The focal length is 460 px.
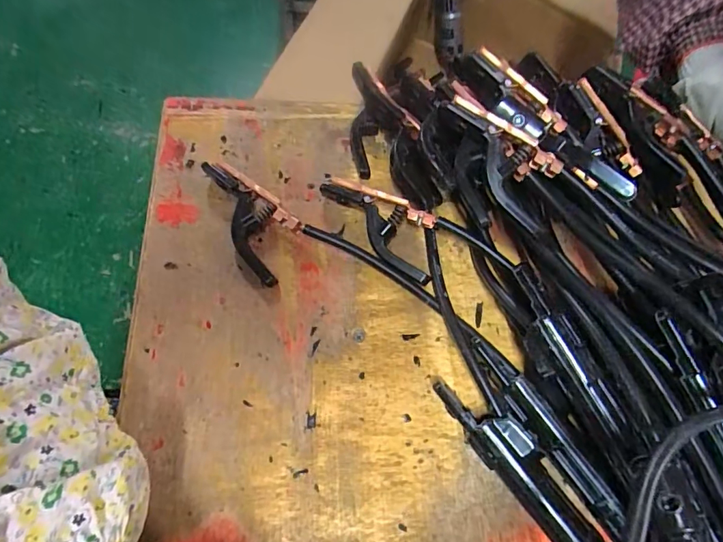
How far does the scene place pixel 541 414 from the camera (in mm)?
316

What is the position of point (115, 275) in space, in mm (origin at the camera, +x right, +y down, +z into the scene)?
(-611, 11, 1153)

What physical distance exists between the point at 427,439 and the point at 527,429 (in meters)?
0.07

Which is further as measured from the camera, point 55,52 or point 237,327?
point 55,52

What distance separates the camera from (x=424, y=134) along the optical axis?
36.4 centimetres

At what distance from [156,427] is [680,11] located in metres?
0.60

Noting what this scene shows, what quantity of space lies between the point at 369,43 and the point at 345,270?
618mm

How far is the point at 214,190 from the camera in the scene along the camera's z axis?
39.4cm

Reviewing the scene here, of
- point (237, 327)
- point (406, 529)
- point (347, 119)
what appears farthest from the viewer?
point (347, 119)

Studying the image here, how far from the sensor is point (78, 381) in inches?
11.27

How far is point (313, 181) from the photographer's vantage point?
0.40 metres

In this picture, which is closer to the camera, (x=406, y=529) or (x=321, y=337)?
(x=406, y=529)

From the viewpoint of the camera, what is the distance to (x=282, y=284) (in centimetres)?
36.7

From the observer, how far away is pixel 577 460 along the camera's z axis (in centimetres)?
30.8

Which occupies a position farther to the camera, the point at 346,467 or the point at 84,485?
the point at 346,467

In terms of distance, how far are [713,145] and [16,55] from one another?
154.0 centimetres

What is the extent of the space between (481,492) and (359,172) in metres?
0.28

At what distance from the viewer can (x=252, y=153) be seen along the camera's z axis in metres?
0.41

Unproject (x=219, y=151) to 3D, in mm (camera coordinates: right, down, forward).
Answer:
(-125, -106, 407)

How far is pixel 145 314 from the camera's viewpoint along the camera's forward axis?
1.143 ft

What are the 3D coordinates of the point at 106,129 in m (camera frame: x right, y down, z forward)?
(-0.683, -0.380, 1.242)

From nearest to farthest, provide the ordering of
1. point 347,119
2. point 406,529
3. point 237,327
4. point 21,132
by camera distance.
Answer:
point 406,529 → point 237,327 → point 347,119 → point 21,132

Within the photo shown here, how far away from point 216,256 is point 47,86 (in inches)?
47.09
